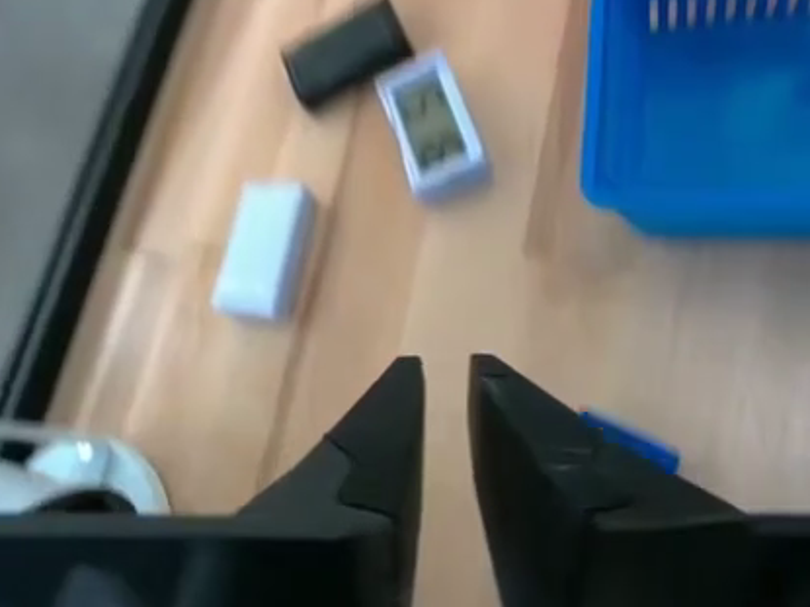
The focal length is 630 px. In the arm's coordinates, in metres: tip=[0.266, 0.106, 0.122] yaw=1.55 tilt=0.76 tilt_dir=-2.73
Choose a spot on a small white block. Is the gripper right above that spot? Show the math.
Small white block: at (264, 254)
Where the gripper would land: (562, 436)
Gap right in the picture ≈ -0.126 m
Gap up in the picture ≈ 0.085 m
Picture right, in the arm's axes = (cos(yaw), sin(yaw)) = (cos(1.55), sin(1.55)) = (0.021, 1.000)
Picture up, in the arm's axes = (-sin(yaw), cos(yaw)) = (-1.000, 0.021)
Move = gap right × picture right + gap up × picture up = -0.126 × (0.021, 1.000) + 0.085 × (-1.000, 0.021) = (-0.088, -0.124) m
Target = tip + move = (0.266, 0.106) + (-0.088, -0.124) = (0.178, -0.018) m
Length of the move = √((-0.088)² + (-0.124)²) = 0.152 m
Lined up (within 0.02 m)? 0.152 ≥ 0.02, so no
